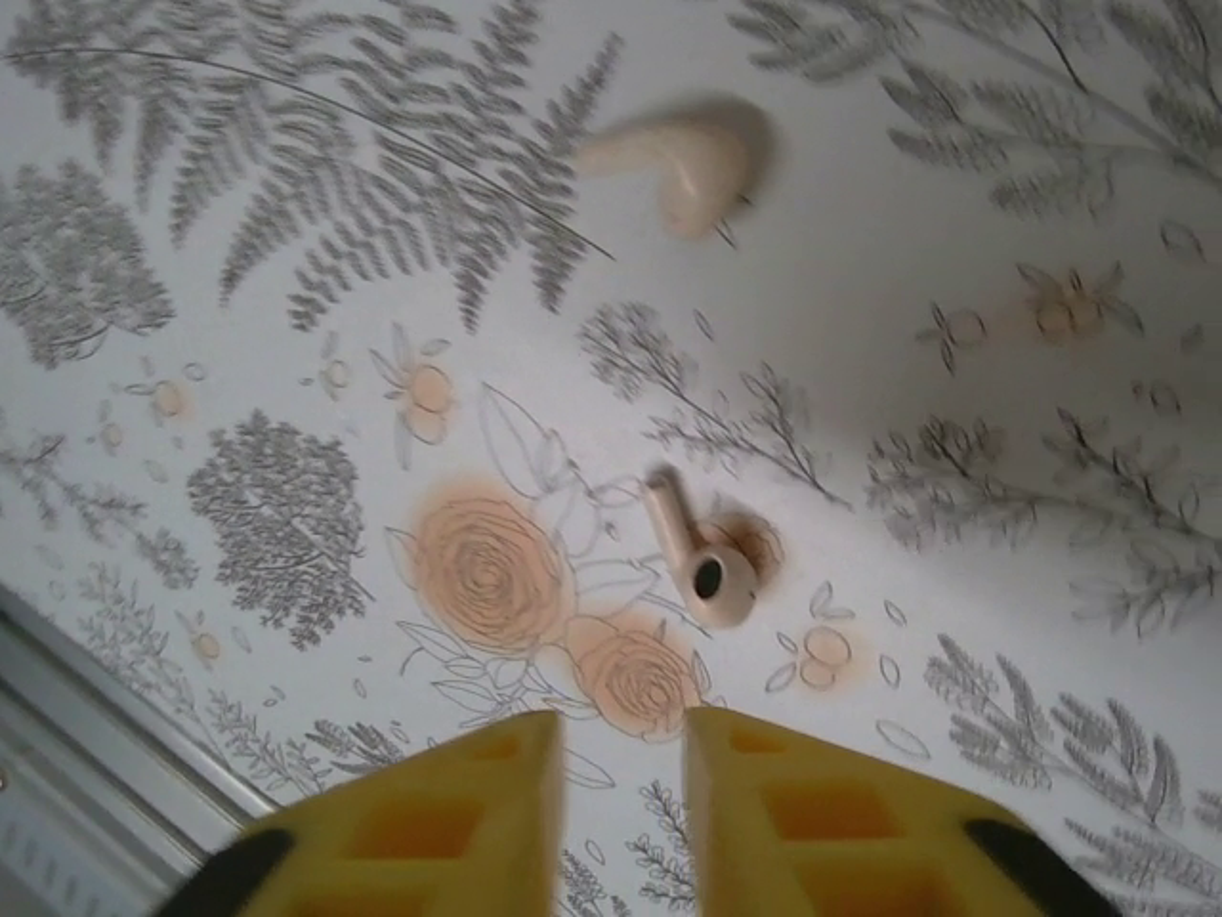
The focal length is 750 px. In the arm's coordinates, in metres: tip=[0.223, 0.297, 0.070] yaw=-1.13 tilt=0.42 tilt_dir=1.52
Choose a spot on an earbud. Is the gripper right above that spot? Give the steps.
Earbud: at (715, 577)
Where the gripper would land: (712, 599)
Offset right in the image ≈ -0.001 m
Offset up in the image ≈ 0.004 m
Image right, in the arm's axes = (cos(yaw), sin(yaw)) = (cos(-1.13), sin(-1.13)) = (0.427, -0.904)
Image up, in the arm's axes = (-sin(yaw), cos(yaw)) = (0.904, 0.427)
Move = offset right × image right + offset up × image up = -0.001 × (0.427, -0.904) + 0.004 × (0.904, 0.427) = (0.003, 0.003) m
New position = tip + move = (0.223, 0.297) + (0.003, 0.003) = (0.226, 0.300) m
Length of the move = √(0.003² + 0.003²) = 0.004 m
Lined up (within 0.02 m)? 0.004 < 0.02, so yes
